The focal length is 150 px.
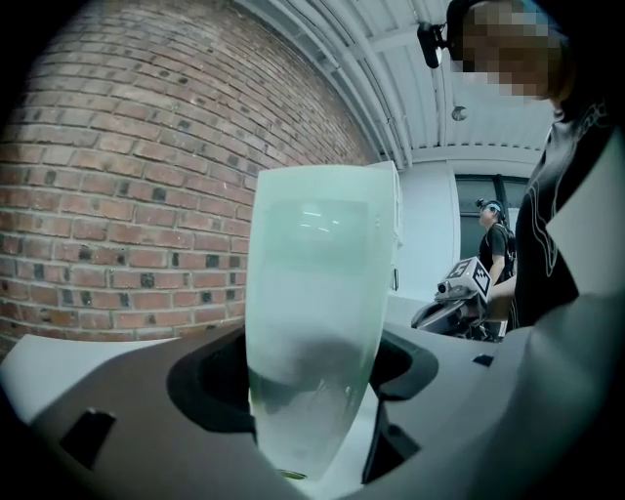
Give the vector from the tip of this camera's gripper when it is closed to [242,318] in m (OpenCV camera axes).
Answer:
(-0.265, 0.209, 0.394)

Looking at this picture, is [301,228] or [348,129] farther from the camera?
[348,129]

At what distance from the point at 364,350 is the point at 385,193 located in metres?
0.075

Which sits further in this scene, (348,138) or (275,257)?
(348,138)

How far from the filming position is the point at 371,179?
2.36 inches

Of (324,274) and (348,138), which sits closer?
(324,274)

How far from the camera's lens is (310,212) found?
6.4 centimetres

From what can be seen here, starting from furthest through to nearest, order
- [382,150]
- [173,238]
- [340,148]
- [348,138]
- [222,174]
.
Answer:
[382,150]
[348,138]
[340,148]
[222,174]
[173,238]

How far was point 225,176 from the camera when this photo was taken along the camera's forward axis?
426 millimetres

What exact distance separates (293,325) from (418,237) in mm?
2419

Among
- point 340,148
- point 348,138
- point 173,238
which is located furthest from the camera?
point 348,138

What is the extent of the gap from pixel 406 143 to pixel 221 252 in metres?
2.272

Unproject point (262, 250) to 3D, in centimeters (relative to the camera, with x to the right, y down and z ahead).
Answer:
(-2.3, 0.0, 6.9)

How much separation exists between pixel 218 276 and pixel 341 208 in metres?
0.501

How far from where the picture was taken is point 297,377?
0.067 meters

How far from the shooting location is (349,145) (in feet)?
3.687

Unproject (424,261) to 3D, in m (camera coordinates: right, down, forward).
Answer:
(1.610, 0.158, 1.783)

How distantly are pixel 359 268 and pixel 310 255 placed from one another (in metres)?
0.022

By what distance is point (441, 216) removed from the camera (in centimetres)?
172.7

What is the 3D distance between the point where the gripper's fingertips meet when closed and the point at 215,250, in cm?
44.7

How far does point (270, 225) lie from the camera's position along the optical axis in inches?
2.69

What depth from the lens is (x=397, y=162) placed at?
1863 millimetres

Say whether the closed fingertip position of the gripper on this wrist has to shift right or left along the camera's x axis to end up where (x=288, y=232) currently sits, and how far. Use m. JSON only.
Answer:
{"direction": "left", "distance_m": 0.018}

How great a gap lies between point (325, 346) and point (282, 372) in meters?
0.032

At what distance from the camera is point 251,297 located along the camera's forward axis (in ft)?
0.231

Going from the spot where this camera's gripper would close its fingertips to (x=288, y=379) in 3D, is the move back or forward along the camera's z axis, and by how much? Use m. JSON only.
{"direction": "back", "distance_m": 0.042}

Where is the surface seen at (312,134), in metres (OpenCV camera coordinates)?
(0.010, -0.688, 0.744)
